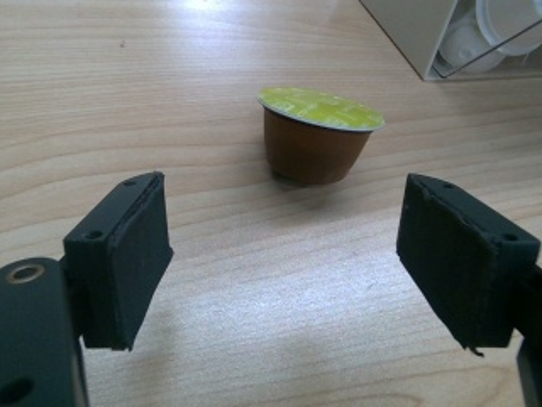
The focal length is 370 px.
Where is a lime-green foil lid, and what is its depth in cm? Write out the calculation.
Pixel: (322, 109)
Edge pixels: (259, 93), (384, 125)
Size in the image = √((384 - 259)² + (125 - 93)²) = 129 px
True size ≈ 5.2 cm
Depth = focal length × true size / size in the image = 370 × 5.2 / 129 = 14.9 cm
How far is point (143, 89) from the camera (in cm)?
19.1
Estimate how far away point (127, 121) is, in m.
0.177
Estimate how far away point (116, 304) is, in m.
0.072
